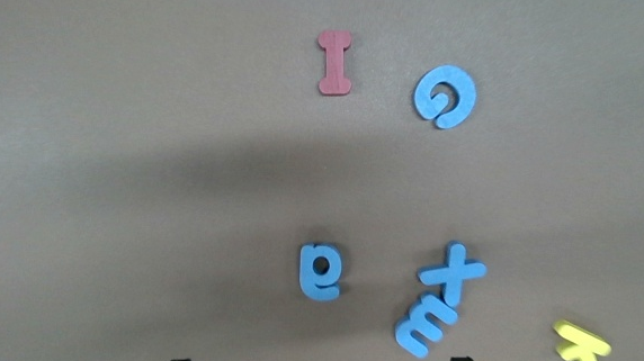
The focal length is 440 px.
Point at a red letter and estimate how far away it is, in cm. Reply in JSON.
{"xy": [334, 61], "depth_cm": 22.8}
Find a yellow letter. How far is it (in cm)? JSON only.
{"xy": [582, 345], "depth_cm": 25.7}
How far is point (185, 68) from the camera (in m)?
0.235
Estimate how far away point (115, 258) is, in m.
0.256
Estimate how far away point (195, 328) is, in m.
0.265
